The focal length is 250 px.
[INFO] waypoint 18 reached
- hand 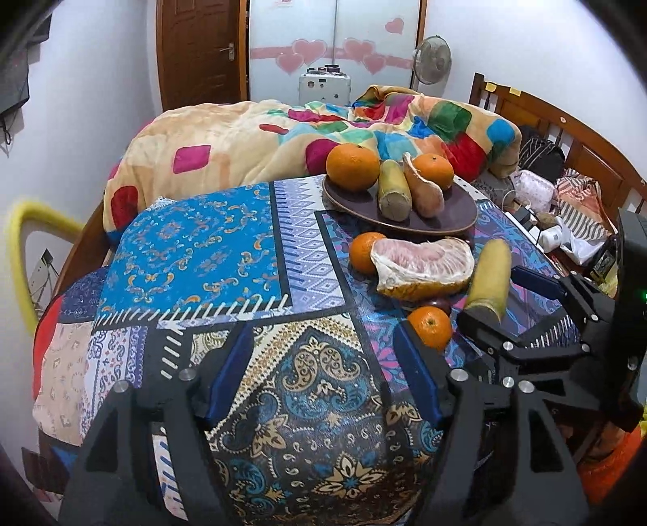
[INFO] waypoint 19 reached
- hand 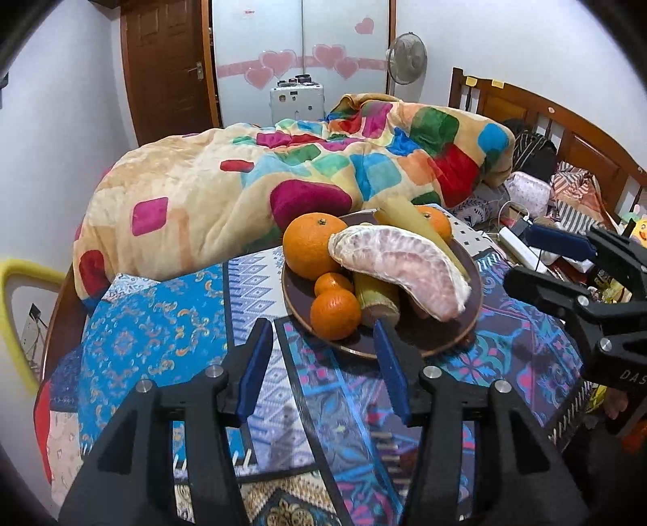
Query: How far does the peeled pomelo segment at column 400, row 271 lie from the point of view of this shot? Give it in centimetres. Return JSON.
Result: {"result_cm": 16.8}
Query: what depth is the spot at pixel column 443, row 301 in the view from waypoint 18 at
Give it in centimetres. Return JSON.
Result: {"result_cm": 16.8}
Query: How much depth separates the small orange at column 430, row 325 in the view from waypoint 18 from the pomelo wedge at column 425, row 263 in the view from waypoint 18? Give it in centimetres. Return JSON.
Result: {"result_cm": 3.4}
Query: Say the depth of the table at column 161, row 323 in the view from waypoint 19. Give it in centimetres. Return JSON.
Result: {"result_cm": 21.1}
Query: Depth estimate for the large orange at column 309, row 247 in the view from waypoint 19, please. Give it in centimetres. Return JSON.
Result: {"result_cm": 20.9}
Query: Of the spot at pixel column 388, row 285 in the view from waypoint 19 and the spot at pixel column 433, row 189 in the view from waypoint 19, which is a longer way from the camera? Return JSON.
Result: {"result": "spot at pixel column 433, row 189 in the view from waypoint 19"}
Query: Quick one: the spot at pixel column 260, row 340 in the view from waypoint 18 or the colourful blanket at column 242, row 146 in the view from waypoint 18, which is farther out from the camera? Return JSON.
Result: {"result": "colourful blanket at column 242, row 146 in the view from waypoint 18"}
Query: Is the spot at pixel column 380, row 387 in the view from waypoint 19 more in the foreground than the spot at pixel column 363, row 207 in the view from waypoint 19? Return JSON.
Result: {"result": true}
